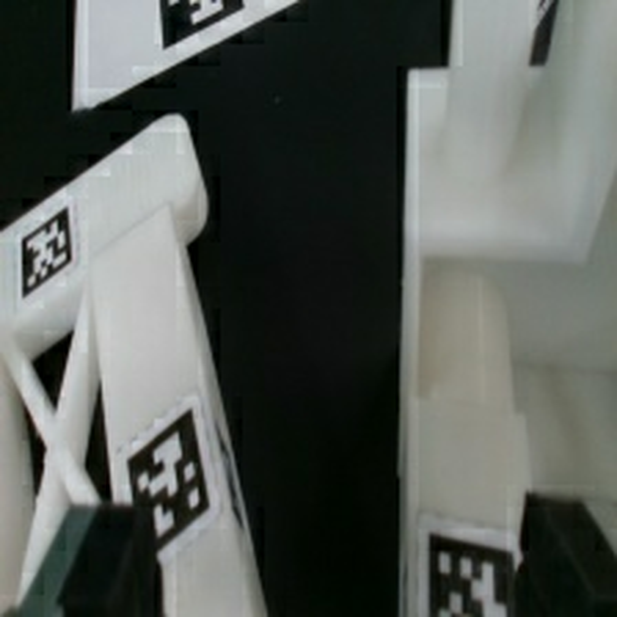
Query: how far is it point column 549, row 527 to point column 158, row 307
[centimetres] Leave out the unit.
Result: 11.7
Query: From where this photo was taken, how far away is point column 136, row 268, in centimetres? Leave out the unit.
Result: 15.1
Query: From this vantage point, how far off is point column 491, row 130, in centimetres? Leave out the unit.
Result: 8.7
Query: Measure point column 6, row 196 to point column 491, row 130, straight line. [centimetres] Leave out the unit.
Result: 23.3
Query: Depth reading at point column 158, row 307, in centimetres? Leave out the unit.
Result: 14.4
Query: How far is point column 224, row 502 to point column 329, row 466, in centimetres? Leave out the unit.
Result: 4.4
Query: At what distance from the camera does point column 549, row 527 appear, in centimetres? Leave out the unit.
Result: 7.3
